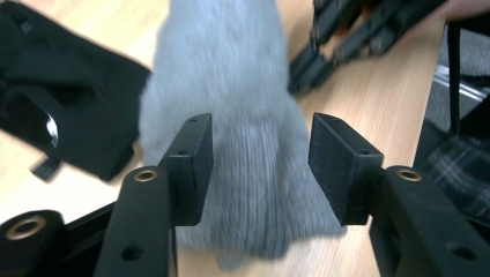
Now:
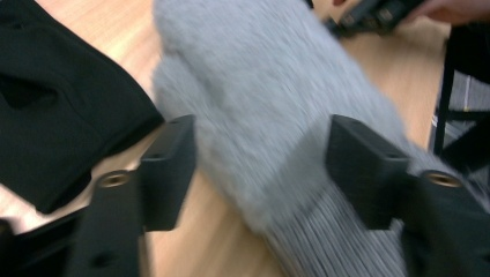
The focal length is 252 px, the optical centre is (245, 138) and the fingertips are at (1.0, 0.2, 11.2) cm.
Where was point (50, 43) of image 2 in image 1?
[78, 54]
